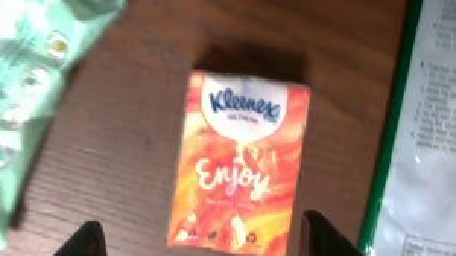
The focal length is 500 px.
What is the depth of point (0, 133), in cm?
20.5
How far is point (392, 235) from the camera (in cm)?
22.9
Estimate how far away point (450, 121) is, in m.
0.227
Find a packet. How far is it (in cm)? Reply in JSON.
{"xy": [237, 169], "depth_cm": 20.2}
